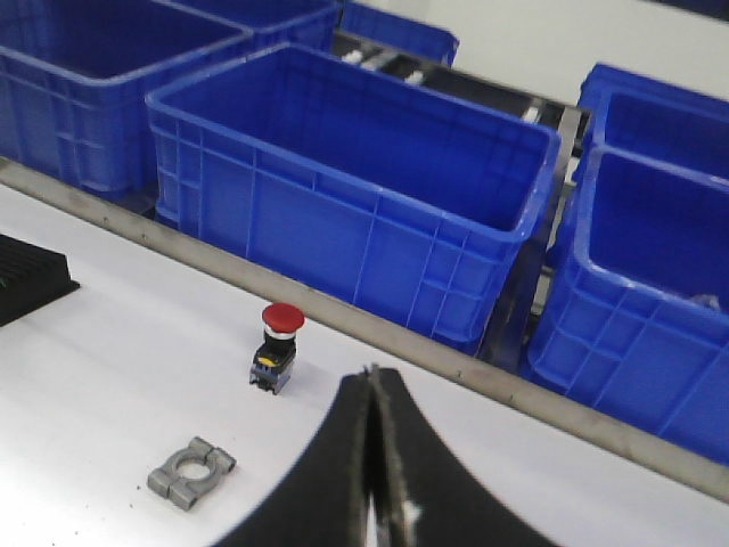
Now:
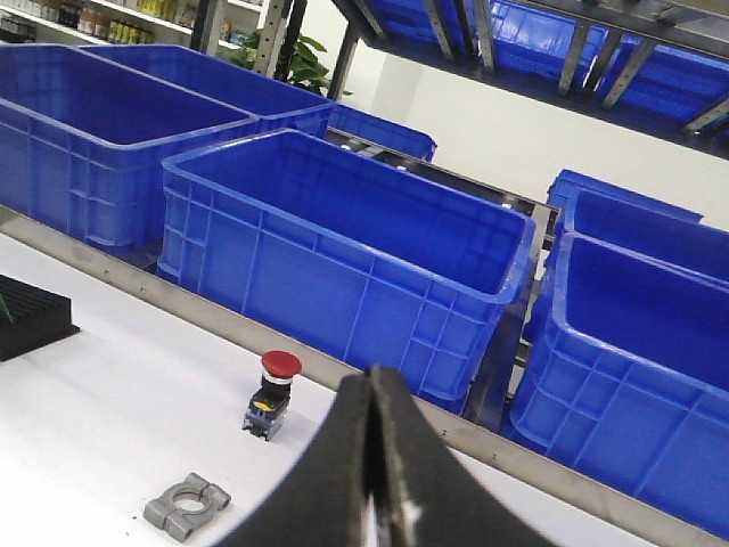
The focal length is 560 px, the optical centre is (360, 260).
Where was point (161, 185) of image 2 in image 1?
[148, 123]
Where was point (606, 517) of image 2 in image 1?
[626, 455]
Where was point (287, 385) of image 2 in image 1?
[291, 339]
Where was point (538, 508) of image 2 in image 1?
[556, 448]
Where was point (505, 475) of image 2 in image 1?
[521, 416]
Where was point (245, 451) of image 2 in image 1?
[252, 407]
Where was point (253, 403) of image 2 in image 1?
[257, 359]
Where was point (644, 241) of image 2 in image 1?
[682, 146]
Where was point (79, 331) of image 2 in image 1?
[78, 286]
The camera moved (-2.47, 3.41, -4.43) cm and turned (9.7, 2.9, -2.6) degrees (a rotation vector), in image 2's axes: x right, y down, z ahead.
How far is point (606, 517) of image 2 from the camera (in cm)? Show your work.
Same point in image 1: (626, 455)
Lens distortion: small
Corrected for the turn = (626, 455) rotated by (-9.7, -2.9, 2.6) degrees = (600, 575)
Disparity in y = 575 - 517 = 58 px
Pixels from centre = 575 - 260 = 315 px
Depth = (focal length · move down - pixels from centre · move ahead) / disparity = (560 · 3.41 - 315 · (-4.43)) / 58 = (1909.6 - (-1395.45)) / 58 = 3305.05 / 58 = 57.0 cm
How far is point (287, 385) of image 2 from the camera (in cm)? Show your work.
Same point in image 1: (291, 339)
Lens distortion: small
Corrected for the turn = (291, 339) rotated by (-9.7, -2.9, 2.6) degrees = (253, 436)
Disparity in y = 436 - 385 = 51 px
Pixels from centre = 436 - 260 = 176 px
Depth = (focal length · move down - pixels from centre · move ahead) / disparity = (560 · 3.41 - 176 · (-4.43)) / 51 = (1909.6 - (-779.68)) / 51 = 2689.28 / 51 = 52.7 cm
